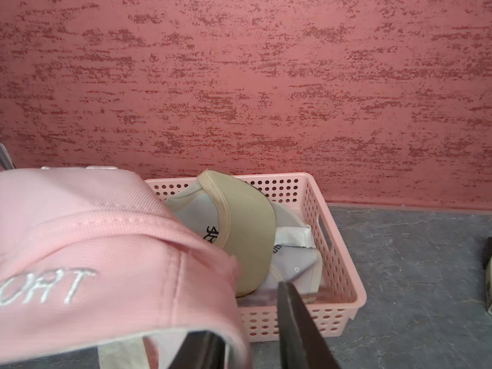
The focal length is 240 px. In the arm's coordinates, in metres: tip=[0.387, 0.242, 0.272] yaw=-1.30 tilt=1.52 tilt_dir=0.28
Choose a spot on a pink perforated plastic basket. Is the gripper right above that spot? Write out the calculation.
Pink perforated plastic basket: at (338, 248)
Spot straight below the gripper: below the picture
Offset right in the picture ≈ 0.112 m
Offset up in the picture ≈ 0.183 m
Picture right, in the arm's axes = (cos(yaw), sin(yaw)) = (cos(-1.30), sin(-1.30)) = (0.267, -0.964)
Picture up, in the arm's axes = (-sin(yaw), cos(yaw)) = (0.964, 0.267)
Move = offset right × picture right + offset up × picture up = 0.112 × (0.267, -0.964) + 0.183 × (0.964, 0.267) = (0.206, -0.059) m
New position = tip + move = (0.387, 0.242) + (0.206, -0.059) = (0.593, 0.183) m
Length of the move = √(0.206² + (-0.059)²) = 0.214 m
Lined up (within 0.02 m)? 0.214 ≥ 0.02, so no
